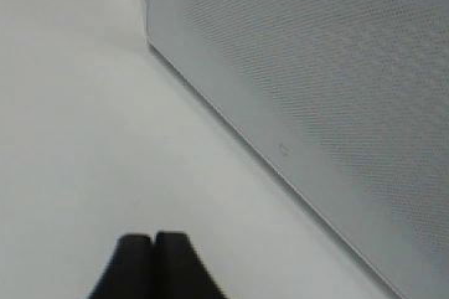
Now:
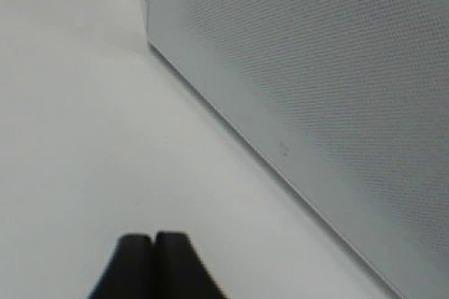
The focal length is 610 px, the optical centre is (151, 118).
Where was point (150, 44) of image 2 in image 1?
[150, 44]
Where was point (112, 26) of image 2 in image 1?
[112, 26]
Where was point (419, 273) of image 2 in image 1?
[419, 273]
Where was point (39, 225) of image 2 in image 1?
[39, 225]
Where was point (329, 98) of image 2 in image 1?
[329, 98]
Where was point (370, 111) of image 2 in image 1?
[370, 111]
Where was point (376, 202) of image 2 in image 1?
[376, 202]
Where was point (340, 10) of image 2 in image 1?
[340, 10]
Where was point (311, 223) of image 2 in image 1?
[311, 223]
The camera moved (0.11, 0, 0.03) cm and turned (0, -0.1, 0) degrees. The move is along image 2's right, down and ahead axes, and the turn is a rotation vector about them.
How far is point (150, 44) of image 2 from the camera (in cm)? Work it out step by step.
Match in image 1: (150, 44)
Lens distortion: small
Corrected for the turn = (150, 44) rotated by (0, 0.1, 0) degrees = (151, 44)
Parallax in x = 151 - 150 = 1 px, too small to triangulate
Depth ~ 54.2 cm
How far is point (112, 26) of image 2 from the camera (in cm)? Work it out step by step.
Match in image 1: (112, 26)
Lens distortion: small
Corrected for the turn = (112, 26) rotated by (0, 0.1, 0) degrees = (113, 26)
Parallax in x = 113 - 112 = 1 px, too small to triangulate
Depth ~ 56.0 cm
